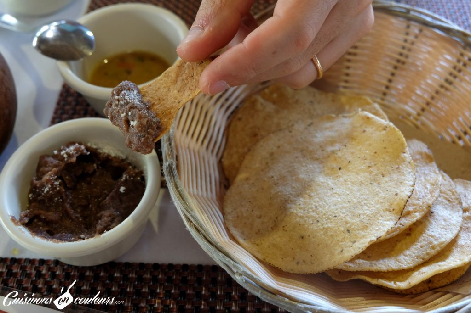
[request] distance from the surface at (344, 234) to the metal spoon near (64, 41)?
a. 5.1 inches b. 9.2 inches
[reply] b
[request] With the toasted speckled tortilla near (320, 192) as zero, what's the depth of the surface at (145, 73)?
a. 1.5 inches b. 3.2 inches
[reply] b
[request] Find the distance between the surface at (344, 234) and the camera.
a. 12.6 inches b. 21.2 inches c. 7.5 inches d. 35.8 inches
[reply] a
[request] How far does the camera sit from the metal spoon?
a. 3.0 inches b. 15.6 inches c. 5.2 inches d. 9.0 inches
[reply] b
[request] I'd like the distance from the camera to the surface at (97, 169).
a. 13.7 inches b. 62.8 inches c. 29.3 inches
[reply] a
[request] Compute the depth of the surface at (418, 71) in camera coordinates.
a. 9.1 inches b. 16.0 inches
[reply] b
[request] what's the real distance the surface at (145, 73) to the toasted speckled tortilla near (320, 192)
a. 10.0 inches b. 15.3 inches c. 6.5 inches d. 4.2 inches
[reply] c
